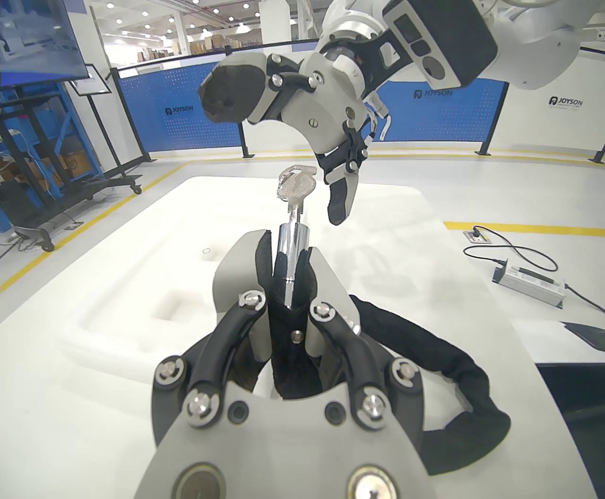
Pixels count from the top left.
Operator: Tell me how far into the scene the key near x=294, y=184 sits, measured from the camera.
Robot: 13.8 centimetres.
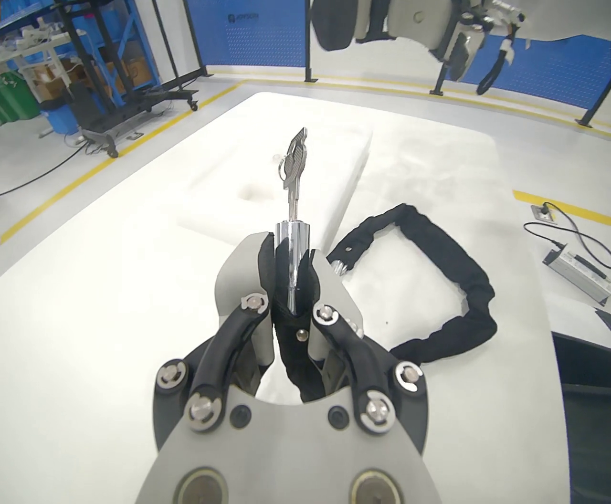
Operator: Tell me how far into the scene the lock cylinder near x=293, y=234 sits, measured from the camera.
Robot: 12.1 centimetres.
